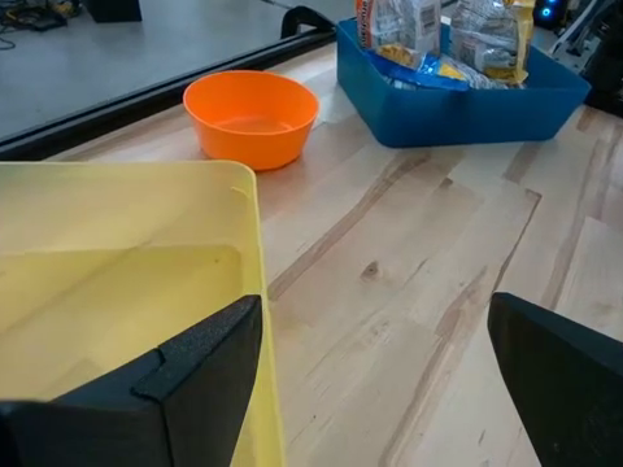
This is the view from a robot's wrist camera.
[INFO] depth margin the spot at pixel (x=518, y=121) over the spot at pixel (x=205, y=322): 35.7 cm.
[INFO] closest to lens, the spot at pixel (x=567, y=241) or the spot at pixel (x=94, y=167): The spot at pixel (x=94, y=167).
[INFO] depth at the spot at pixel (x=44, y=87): 206.4 cm.
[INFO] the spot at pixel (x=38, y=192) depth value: 26.4 cm.
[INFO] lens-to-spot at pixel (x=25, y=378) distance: 23.2 cm.
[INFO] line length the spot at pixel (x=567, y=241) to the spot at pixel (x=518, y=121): 15.9 cm.
